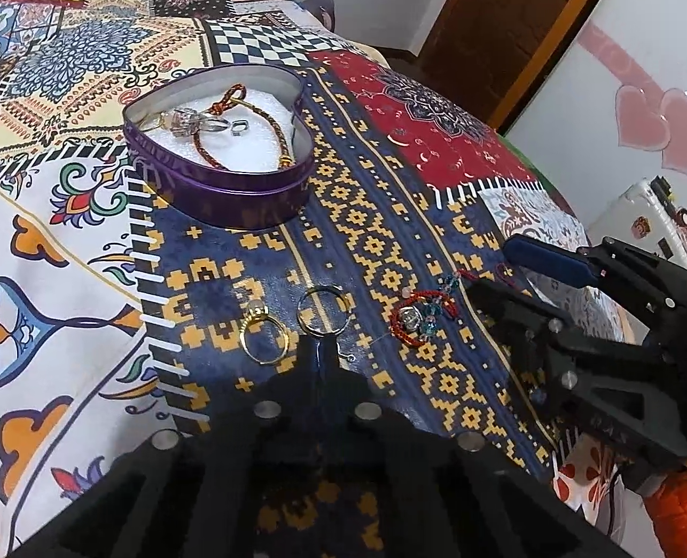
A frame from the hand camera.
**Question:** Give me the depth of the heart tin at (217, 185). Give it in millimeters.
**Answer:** 119 millimeters

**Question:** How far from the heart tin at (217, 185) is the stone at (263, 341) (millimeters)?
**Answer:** 63 millimeters

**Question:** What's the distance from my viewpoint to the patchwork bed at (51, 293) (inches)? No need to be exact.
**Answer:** 4 inches

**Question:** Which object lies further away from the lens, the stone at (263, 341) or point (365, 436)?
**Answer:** the stone at (263, 341)

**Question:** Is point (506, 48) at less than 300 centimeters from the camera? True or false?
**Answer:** true

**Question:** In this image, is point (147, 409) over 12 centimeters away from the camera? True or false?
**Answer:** false

